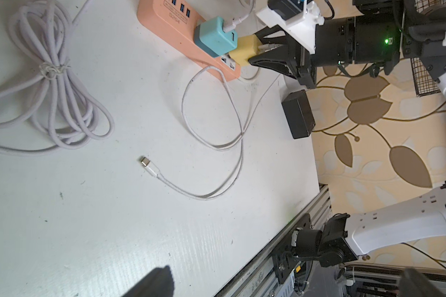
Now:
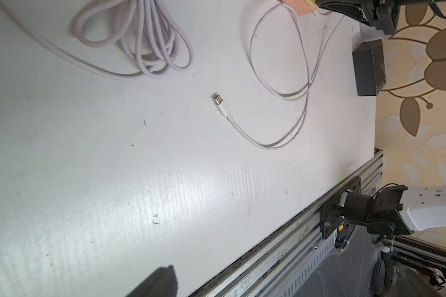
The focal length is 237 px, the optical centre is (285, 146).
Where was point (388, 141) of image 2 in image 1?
[330, 175]
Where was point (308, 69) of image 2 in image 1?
[240, 120]
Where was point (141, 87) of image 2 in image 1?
[57, 160]
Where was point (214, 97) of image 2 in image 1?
[141, 160]
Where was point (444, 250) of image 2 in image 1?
[398, 269]
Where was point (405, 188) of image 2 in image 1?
[348, 216]
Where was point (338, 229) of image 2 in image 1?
[295, 270]
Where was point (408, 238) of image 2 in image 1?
[365, 265]
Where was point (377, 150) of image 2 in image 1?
[322, 185]
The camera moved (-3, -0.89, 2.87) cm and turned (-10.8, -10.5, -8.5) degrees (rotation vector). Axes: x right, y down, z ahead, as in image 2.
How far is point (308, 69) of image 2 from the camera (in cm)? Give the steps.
In image 1: (240, 120)
Lens distortion: small, but non-square pixels can throw off triangulation
Estimated depth ~ 40.1 cm
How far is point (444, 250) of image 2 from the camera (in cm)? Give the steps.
In image 1: (398, 269)
Lens distortion: small, but non-square pixels can throw off triangulation
Estimated depth ~ 73.0 cm
